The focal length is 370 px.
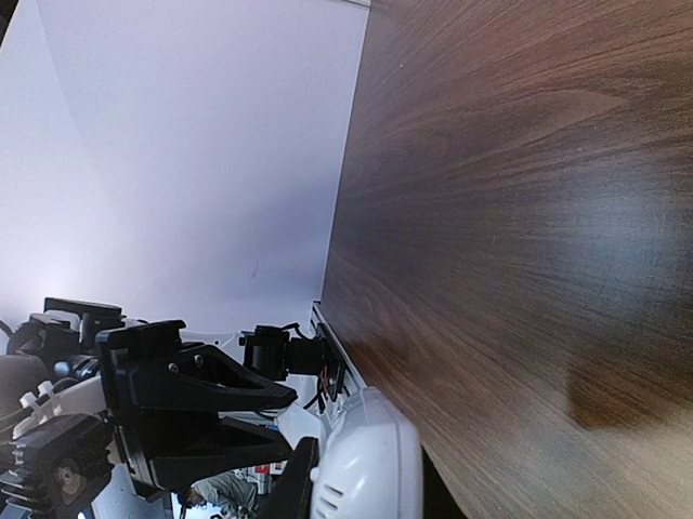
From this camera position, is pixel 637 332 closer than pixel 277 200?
Yes

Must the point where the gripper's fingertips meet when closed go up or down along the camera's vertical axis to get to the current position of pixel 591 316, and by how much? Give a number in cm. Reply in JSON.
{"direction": "up", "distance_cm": 2.7}

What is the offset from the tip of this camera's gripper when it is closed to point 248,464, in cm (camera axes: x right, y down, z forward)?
(-5.1, 4.5, 6.0)

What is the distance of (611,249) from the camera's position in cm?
13.7

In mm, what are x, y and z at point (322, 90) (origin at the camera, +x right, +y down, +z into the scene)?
(-64, -362, 738)

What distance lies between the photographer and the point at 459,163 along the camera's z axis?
28.1cm

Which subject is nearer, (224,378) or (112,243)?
(224,378)

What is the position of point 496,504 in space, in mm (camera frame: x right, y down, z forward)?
(87, 148, 174)

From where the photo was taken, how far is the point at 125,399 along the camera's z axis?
0.486ft

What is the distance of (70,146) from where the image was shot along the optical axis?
63.0 cm

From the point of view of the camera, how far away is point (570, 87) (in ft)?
0.537

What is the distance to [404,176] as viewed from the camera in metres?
0.393

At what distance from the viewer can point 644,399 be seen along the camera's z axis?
0.106 meters

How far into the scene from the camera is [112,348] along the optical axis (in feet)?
0.515

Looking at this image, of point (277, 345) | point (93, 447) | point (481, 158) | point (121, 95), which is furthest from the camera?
point (121, 95)

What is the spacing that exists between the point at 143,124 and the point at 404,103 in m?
0.574

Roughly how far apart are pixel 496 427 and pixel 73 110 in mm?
939

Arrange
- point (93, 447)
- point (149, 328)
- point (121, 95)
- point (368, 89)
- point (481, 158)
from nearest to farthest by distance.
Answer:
point (93, 447), point (149, 328), point (481, 158), point (368, 89), point (121, 95)

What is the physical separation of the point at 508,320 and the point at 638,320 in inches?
3.52

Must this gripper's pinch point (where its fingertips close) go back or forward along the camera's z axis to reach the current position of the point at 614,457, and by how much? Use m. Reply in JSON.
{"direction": "forward", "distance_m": 0.020}

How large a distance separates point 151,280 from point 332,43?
662 millimetres

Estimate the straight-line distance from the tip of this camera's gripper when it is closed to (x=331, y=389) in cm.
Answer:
45.7

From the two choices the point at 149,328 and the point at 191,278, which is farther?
the point at 191,278

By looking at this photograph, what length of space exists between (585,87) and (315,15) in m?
0.750

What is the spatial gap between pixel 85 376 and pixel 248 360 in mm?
369

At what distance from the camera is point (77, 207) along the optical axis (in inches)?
25.83

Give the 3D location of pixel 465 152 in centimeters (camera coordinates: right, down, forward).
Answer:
(9.0, -8.3, 27.4)
